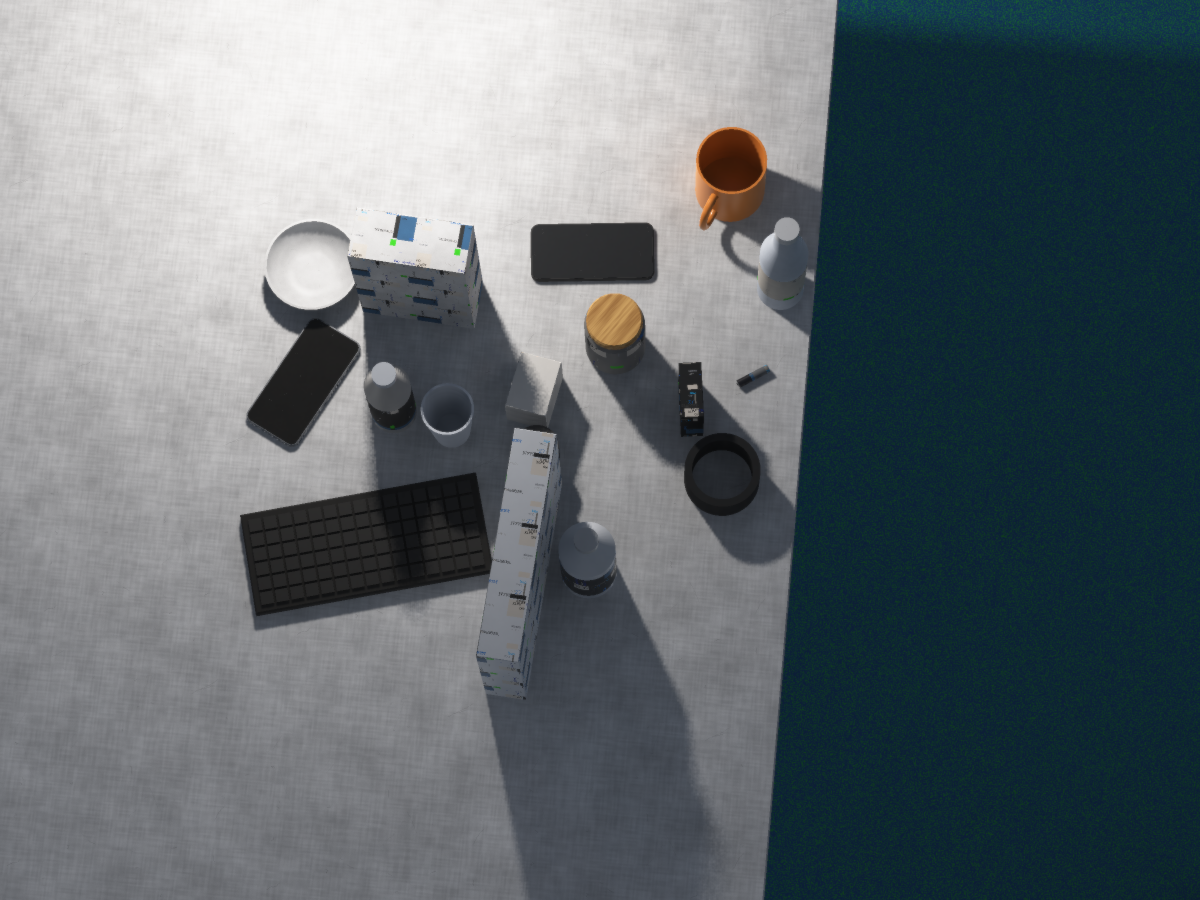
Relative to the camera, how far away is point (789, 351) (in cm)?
423.2

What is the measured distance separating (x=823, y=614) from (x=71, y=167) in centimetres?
127.4

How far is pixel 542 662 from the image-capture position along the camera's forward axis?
4.132 metres

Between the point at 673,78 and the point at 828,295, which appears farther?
the point at 828,295

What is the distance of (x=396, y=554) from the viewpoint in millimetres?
4154

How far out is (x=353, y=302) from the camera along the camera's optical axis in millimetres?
4259

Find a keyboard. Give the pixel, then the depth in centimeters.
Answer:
(366,544), 415.8 centimeters

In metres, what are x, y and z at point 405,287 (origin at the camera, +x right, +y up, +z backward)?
(-0.241, 0.201, -4.122)

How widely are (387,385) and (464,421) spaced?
18.3cm

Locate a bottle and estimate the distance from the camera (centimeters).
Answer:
(782,266), 409.7 centimeters

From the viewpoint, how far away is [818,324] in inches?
193.68

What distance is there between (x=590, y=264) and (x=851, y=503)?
769mm

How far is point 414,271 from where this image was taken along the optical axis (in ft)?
13.295

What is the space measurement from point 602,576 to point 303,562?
1.265 ft

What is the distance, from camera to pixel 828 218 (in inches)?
195.36

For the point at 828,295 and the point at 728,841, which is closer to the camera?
the point at 728,841

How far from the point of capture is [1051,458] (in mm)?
4860

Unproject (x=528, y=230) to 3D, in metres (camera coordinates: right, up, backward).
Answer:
(-0.092, 0.282, -4.280)

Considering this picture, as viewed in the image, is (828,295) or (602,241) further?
(828,295)
